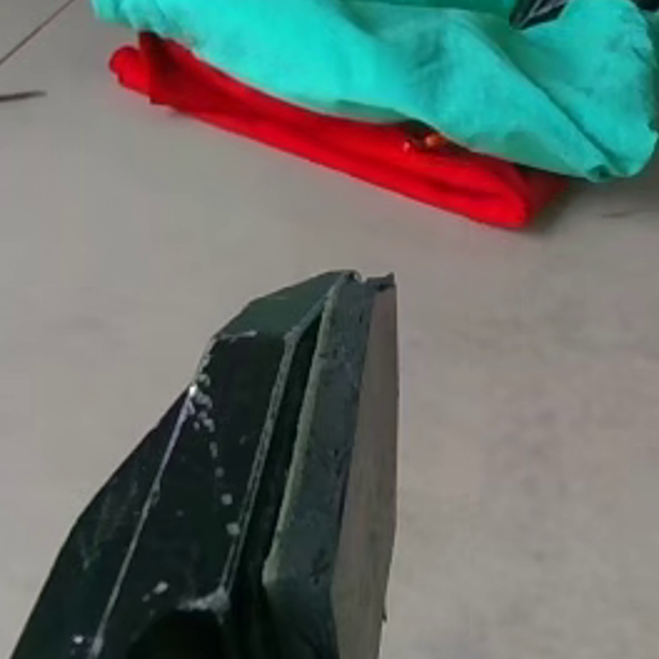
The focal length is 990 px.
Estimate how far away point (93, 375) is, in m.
0.266
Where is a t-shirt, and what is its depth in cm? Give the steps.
Location: (333, 133)
Edges: (112, 53), (543, 210)
Span in the image = sqrt((543 - 112)^2 + (210 - 53)^2) = 459 px
Real span ≈ 19.2 cm
Distance = focal length * real span / span in the image = 990 * 19.2 / 459 = 41.4 cm
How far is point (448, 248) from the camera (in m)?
0.358
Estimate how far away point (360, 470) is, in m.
0.070
